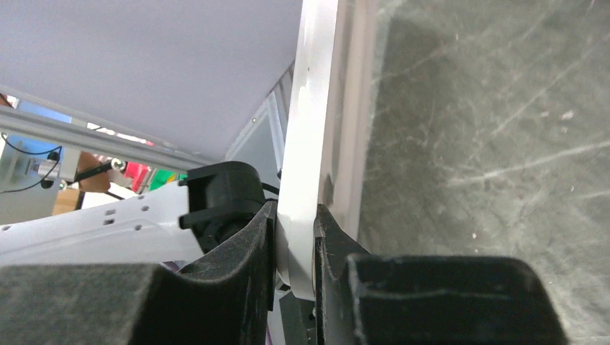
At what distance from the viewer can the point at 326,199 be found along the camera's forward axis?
0.139 metres

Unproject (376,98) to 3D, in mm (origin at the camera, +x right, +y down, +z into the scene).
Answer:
(75, -83, 354)

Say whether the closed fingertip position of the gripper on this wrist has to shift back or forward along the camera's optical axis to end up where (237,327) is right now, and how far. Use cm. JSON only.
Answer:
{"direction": "back", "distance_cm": 8.1}

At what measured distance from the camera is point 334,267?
74 mm

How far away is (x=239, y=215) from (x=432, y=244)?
0.538 ft

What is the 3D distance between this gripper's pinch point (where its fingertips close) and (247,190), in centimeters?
14.4

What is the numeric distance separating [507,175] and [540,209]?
0.104 feet

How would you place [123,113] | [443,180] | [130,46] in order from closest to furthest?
1. [443,180]
2. [130,46]
3. [123,113]

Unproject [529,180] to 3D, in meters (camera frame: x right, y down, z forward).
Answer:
(0.151, 0.006, 0.214)

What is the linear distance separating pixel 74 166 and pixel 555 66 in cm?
88.7

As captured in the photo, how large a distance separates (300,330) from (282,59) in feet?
1.336

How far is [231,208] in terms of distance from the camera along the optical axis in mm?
265

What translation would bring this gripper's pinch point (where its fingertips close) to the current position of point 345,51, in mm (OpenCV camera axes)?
(23, -76, 1)

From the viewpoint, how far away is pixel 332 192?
0.474ft

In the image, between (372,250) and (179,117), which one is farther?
(179,117)

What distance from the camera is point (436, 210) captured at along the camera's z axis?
263 millimetres

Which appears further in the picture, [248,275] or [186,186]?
[186,186]

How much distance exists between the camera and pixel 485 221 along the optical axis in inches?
9.07

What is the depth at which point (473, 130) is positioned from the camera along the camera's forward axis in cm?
25.4

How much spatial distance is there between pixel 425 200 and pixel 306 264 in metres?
0.179

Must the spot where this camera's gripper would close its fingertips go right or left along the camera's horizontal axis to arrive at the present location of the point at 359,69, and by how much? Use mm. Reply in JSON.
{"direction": "right", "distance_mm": 32}

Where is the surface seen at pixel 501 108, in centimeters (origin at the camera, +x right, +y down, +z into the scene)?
(14.8, -4.8, 24.0)

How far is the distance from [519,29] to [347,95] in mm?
188

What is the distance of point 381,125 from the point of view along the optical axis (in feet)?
1.104

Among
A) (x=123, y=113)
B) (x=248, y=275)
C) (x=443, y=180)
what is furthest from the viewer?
(x=123, y=113)

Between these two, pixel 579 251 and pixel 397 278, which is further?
pixel 579 251

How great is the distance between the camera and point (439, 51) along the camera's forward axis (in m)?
0.301
